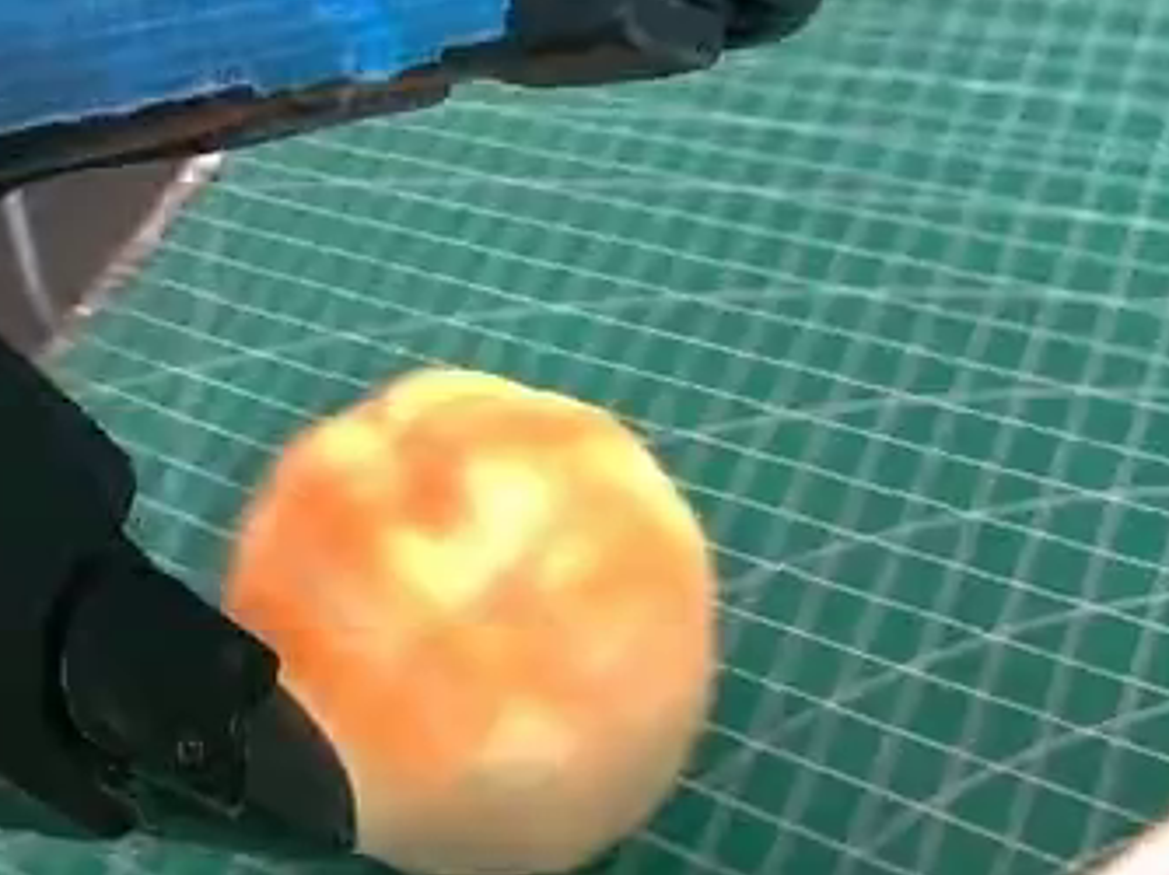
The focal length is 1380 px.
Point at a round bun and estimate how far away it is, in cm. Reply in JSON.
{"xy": [474, 565], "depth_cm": 18.7}
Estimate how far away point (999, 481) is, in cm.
22.5
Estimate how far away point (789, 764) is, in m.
0.205
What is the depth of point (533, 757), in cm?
18.0
